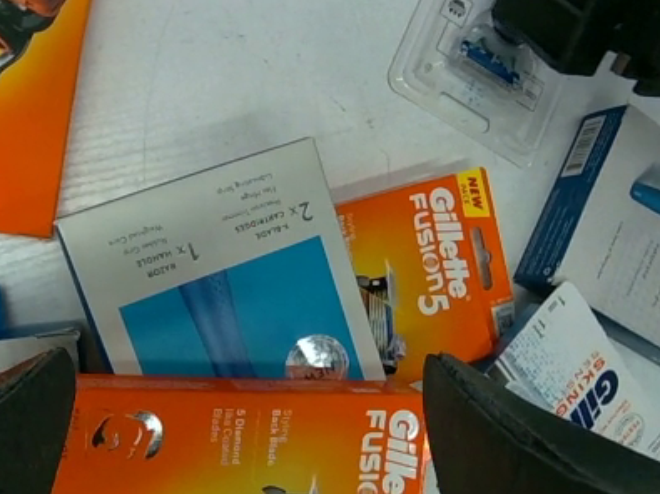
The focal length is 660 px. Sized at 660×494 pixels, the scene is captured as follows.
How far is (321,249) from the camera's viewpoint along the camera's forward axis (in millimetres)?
283

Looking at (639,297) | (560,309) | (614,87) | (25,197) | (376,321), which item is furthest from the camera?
(614,87)

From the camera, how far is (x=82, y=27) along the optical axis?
283mm

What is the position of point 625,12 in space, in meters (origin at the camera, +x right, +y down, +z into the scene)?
(0.122, -0.097, 0.288)

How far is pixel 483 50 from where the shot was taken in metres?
0.377

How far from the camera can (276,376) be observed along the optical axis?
0.278m

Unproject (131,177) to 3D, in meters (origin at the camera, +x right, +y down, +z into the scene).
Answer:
(-0.096, -0.033, 0.313)

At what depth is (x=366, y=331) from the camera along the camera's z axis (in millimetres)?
292

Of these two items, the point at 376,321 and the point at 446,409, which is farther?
the point at 376,321

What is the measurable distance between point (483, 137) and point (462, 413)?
287 millimetres

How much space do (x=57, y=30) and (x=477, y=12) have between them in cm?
22.8

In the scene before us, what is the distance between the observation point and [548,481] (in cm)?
8.4

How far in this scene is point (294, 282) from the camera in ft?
0.916

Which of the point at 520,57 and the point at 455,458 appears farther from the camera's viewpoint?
the point at 520,57

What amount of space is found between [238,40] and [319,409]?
0.617ft

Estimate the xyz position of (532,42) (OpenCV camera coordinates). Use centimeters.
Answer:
(9.6, -9.8, 33.1)

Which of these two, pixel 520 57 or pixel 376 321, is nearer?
pixel 376 321

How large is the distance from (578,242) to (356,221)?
0.418 ft

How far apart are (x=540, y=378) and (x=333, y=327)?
136 mm

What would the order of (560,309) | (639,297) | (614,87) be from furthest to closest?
(614,87) → (639,297) → (560,309)

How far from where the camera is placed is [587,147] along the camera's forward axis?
390 millimetres

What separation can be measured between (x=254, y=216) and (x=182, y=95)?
0.292ft

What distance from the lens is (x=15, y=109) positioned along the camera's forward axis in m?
0.272
